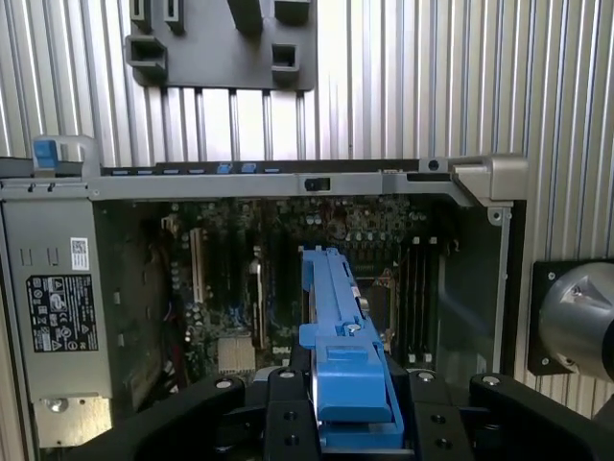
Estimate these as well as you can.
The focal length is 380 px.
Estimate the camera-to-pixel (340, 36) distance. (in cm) 45.0cm
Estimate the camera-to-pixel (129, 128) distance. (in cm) 44.1cm
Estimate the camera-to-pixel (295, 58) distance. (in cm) 40.8cm
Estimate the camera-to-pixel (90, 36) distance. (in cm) 42.7cm
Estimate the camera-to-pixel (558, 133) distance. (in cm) 47.8cm
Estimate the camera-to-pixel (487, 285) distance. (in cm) 36.1cm
